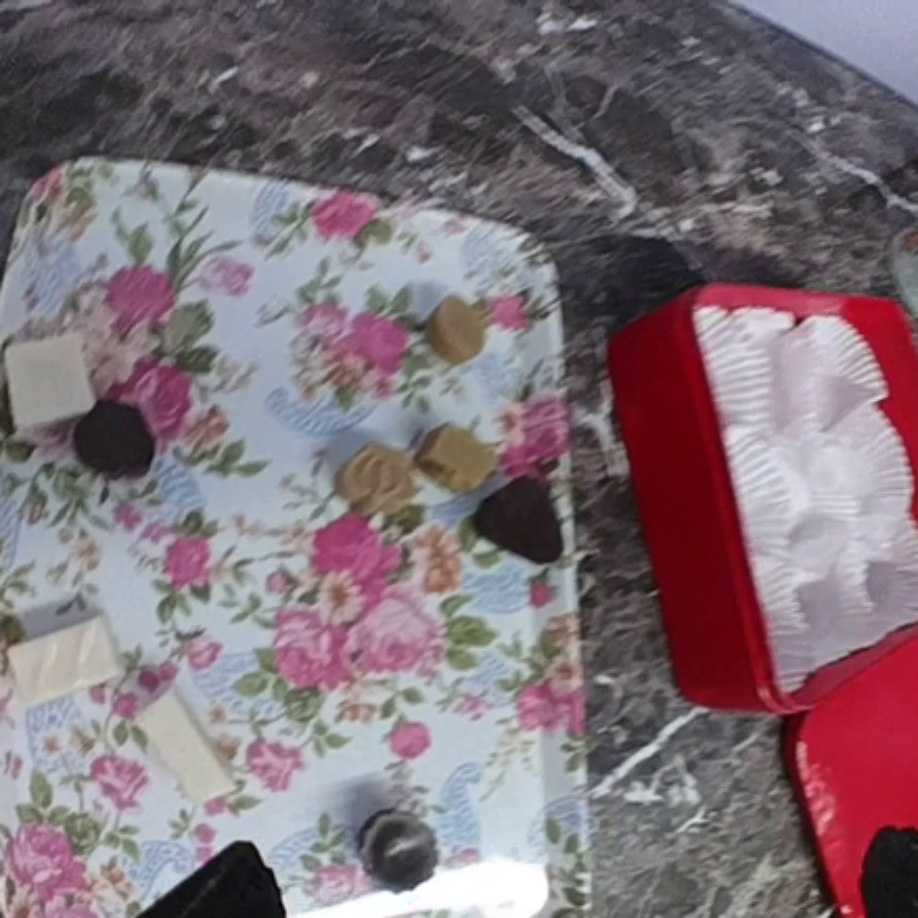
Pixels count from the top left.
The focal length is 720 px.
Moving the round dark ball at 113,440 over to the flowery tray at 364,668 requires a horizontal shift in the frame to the right.
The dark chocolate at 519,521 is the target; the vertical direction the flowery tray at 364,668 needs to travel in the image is up.
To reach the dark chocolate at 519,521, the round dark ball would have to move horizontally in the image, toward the right.
